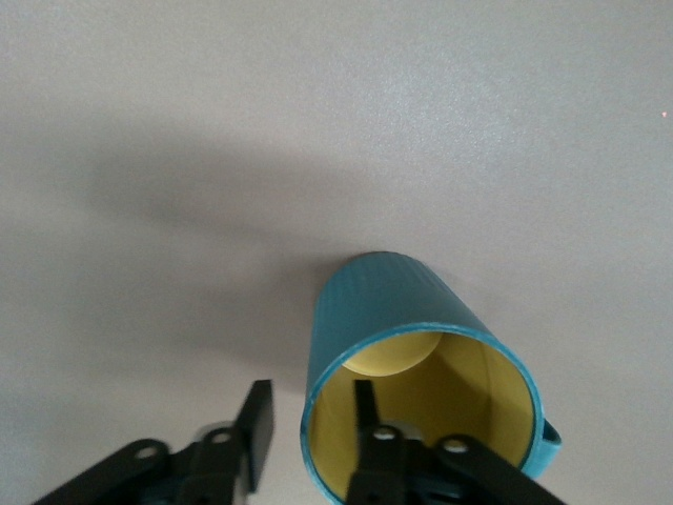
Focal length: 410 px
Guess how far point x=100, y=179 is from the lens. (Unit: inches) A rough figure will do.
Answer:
Around 8 inches.
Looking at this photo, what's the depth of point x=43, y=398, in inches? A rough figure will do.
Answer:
Its depth is about 9 inches.
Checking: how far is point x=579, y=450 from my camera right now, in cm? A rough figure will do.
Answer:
About 25 centimeters.
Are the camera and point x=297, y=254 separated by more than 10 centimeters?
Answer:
Yes.
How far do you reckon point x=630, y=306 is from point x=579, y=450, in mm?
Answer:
Close to 96 millimeters.
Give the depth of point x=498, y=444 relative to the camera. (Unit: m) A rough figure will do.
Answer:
I'd say 0.15 meters.
